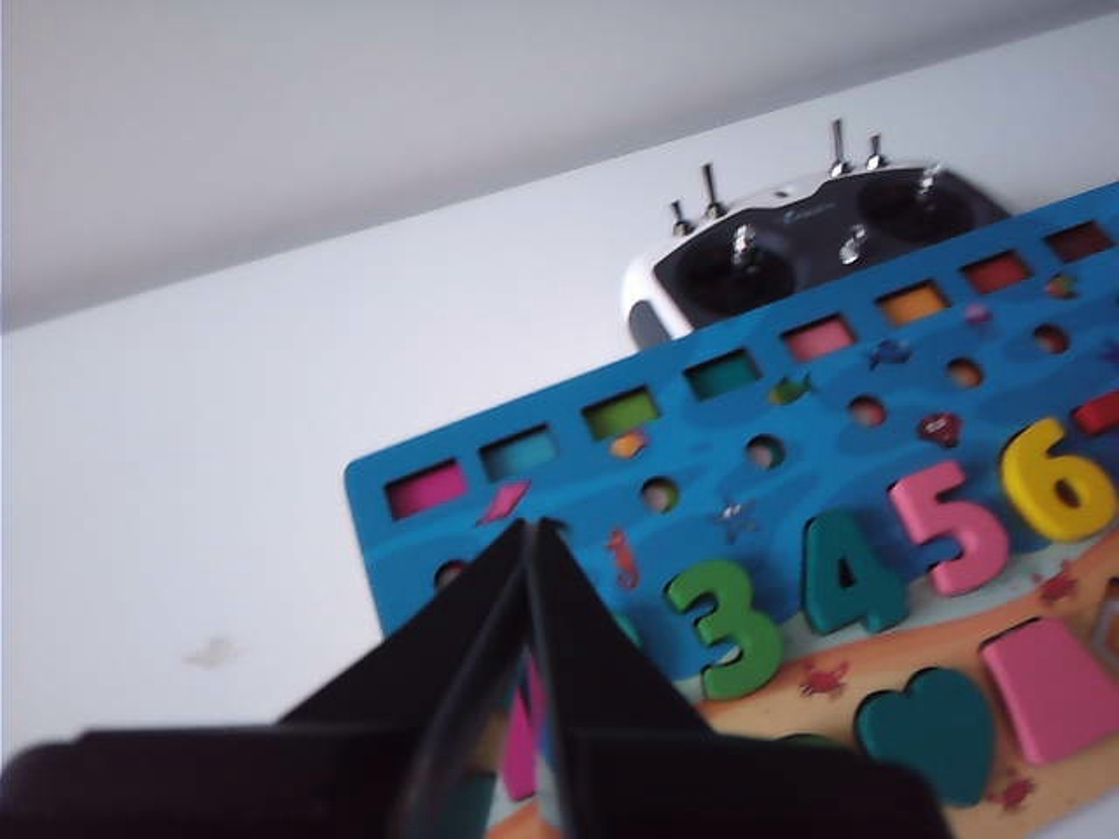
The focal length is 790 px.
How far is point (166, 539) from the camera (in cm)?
33.7
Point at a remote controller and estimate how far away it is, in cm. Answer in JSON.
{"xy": [794, 245], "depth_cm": 31.9}
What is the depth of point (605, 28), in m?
0.475
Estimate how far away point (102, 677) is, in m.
0.294
